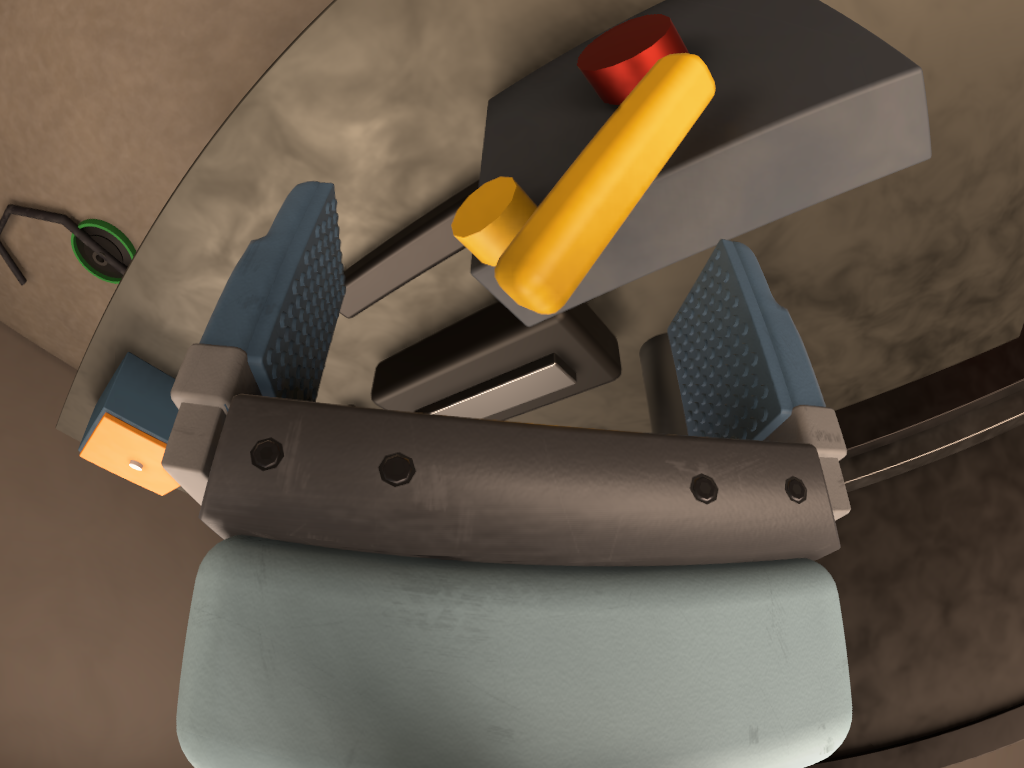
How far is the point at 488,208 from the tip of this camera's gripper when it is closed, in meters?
0.04

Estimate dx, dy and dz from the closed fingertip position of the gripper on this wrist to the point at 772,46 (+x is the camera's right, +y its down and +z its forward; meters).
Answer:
(0.096, -0.097, 0.017)

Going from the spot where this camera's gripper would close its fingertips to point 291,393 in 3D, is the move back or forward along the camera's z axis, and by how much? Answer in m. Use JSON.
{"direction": "back", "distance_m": 0.032}

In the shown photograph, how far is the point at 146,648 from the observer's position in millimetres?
1818

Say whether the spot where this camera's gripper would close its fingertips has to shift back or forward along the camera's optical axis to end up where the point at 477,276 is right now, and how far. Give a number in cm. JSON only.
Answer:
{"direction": "forward", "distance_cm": 6.0}

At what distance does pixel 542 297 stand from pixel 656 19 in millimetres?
143

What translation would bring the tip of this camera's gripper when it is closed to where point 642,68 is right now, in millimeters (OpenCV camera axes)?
(46, -86, 31)

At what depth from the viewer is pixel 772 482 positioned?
0.07 m

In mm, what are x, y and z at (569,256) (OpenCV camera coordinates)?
(14, -30, 118)

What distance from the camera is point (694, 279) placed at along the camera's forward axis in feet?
1.31

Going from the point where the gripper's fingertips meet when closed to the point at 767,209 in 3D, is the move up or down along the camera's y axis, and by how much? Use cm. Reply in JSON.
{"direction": "up", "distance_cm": 3.0}

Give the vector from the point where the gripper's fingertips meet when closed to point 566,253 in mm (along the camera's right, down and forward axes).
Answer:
(10, 1, -10)

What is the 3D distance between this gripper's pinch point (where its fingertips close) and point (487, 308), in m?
0.30

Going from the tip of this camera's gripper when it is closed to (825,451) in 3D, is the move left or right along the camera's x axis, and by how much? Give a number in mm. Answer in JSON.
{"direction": "right", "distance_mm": 57}

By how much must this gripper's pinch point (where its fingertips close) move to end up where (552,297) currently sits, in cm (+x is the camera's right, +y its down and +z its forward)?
(0.7, 1.1, -0.7)

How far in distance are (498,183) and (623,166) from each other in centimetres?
5.9

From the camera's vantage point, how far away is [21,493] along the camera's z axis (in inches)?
60.75

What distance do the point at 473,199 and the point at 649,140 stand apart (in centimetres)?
7.1

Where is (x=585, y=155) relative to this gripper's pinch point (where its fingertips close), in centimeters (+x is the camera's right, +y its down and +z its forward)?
(1.6, -2.8, -0.4)

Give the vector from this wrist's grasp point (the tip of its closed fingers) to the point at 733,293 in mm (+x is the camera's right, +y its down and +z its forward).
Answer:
(49, 10, -17)
